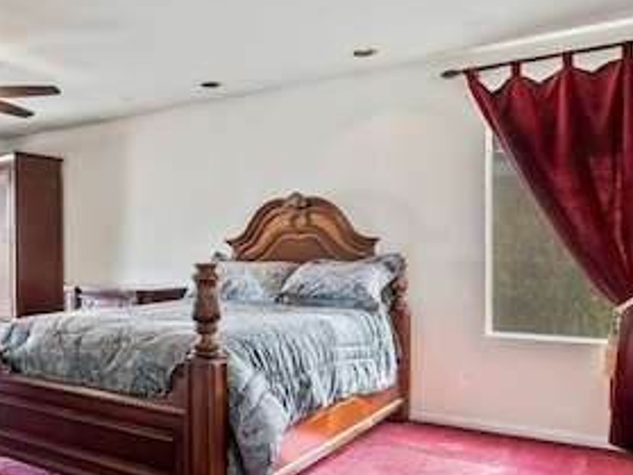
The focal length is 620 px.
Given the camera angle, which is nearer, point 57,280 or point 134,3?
point 134,3

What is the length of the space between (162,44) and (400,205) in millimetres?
2025

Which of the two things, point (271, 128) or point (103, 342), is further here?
point (271, 128)

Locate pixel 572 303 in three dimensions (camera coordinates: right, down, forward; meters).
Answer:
(1.56, 0.42, 4.24)

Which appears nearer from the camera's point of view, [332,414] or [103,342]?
[103,342]

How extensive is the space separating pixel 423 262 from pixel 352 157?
3.10 feet

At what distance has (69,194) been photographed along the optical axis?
20.5ft

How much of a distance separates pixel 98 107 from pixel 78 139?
941 millimetres

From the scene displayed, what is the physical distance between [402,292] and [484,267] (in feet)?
1.84

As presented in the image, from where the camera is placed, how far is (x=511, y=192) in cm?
438

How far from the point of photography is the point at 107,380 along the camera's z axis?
2727 mm

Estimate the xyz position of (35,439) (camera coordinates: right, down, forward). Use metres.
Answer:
(-1.44, 1.03, 2.91)

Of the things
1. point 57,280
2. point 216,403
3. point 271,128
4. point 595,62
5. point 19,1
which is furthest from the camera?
point 57,280

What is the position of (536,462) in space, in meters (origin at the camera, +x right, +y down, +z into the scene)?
(1.22, 1.30, 3.79)

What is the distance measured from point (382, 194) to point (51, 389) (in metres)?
2.77

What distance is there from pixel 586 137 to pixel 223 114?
9.17 ft

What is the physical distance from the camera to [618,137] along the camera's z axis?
12.9 feet

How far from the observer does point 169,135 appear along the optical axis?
564cm

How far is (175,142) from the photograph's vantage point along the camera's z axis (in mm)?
5601

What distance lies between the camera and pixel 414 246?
15.1 feet

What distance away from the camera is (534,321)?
432cm

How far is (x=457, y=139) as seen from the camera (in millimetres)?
4485

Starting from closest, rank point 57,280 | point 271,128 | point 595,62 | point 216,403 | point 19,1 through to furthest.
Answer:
point 216,403, point 19,1, point 595,62, point 271,128, point 57,280
